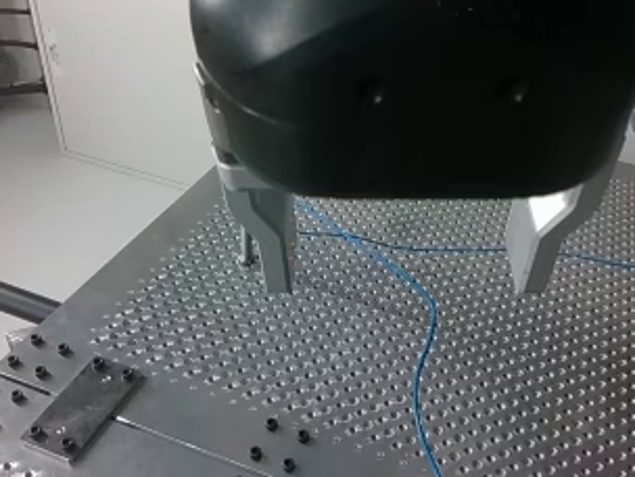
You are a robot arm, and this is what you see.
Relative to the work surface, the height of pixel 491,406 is 0 millimeters.
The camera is 470 millimeters above the work surface.
